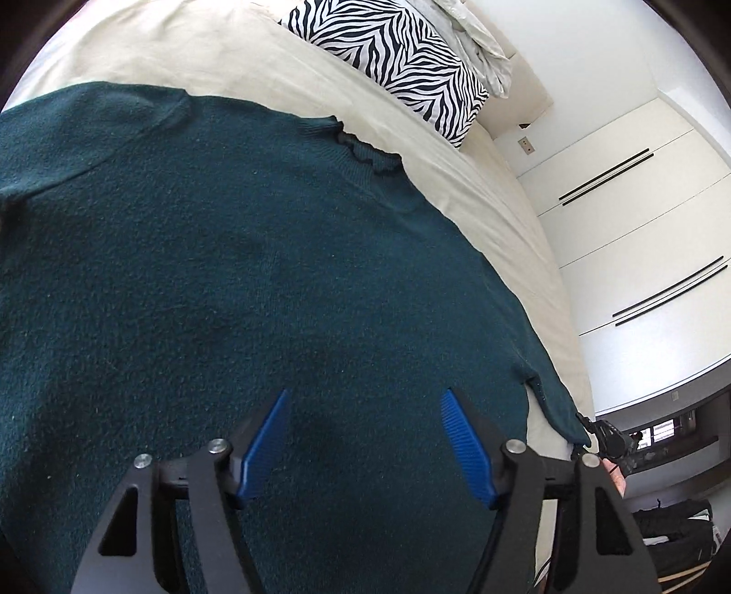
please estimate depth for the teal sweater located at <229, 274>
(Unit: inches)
5.2 inches.

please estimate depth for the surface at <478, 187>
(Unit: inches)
20.9 inches.

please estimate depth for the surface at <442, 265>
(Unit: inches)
10.9 inches.

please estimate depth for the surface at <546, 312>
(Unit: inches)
20.8 inches.

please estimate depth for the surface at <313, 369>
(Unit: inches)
5.8 inches.

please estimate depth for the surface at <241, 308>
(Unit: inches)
5.2 inches.

